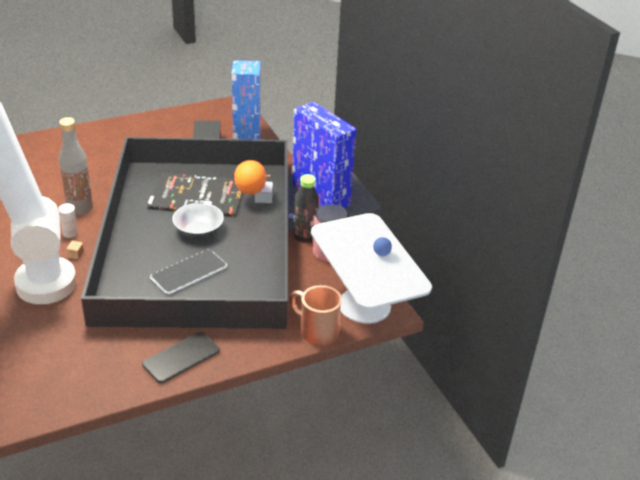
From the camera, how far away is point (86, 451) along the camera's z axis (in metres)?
2.288

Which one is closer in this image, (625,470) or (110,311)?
(110,311)

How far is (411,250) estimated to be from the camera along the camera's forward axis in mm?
2470

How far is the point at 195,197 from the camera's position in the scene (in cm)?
211.3

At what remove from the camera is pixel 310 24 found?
14.439ft

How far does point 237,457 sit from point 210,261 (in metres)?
0.629

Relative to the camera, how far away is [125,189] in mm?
2145

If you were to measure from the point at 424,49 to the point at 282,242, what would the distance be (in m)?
0.596

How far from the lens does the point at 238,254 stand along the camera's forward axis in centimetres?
196.6

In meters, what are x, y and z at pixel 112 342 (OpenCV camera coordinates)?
(-0.405, 0.200, 1.739)

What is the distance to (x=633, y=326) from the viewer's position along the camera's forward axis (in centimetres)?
275.2

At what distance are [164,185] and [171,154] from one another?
0.114m

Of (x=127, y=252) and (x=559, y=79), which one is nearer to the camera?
(x=559, y=79)

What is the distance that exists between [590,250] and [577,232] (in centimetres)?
10.3

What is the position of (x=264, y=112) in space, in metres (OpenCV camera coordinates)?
(-0.230, -0.529, 3.697)

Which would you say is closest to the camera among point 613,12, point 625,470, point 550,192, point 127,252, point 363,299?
point 363,299

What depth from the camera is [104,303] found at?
1.734 metres
